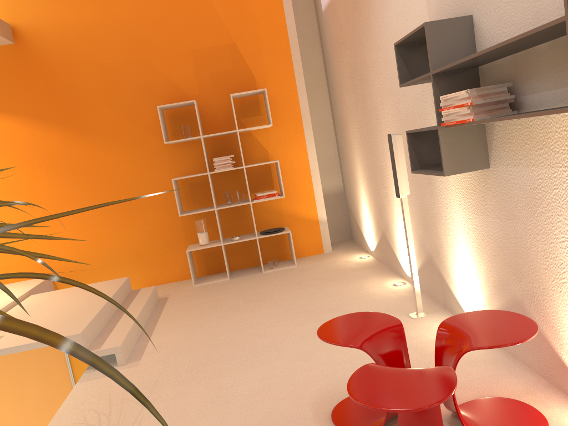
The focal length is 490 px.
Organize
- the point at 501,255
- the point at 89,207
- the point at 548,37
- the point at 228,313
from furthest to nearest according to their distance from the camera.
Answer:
the point at 228,313 → the point at 501,255 → the point at 548,37 → the point at 89,207

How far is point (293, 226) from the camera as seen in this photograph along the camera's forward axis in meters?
5.91

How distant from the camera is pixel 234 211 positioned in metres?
5.82

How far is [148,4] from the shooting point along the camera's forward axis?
5461mm

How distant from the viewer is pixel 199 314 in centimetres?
445

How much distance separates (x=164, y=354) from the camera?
12.0ft

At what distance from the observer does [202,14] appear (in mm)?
5531

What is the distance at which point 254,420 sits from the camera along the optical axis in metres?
2.53

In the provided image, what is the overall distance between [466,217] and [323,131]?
11.7 feet

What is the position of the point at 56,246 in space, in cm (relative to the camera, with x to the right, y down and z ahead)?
(-262, 39, 566)

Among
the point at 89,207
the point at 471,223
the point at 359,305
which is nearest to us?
the point at 89,207

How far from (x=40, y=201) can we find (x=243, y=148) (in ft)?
7.80

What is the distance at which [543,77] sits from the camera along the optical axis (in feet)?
6.70

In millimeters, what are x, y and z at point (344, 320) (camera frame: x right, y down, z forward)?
(302, 539, 2471)

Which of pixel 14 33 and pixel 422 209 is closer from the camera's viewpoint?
pixel 422 209

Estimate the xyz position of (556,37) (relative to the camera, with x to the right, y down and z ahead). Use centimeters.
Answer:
(105, -67, 190)

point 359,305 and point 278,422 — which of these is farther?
point 359,305

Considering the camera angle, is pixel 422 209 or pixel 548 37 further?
pixel 422 209

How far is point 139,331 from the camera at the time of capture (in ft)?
13.6

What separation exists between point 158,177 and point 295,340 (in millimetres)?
2987

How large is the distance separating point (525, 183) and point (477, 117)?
413 millimetres

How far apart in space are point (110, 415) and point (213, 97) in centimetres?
375

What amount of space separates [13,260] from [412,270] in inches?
179
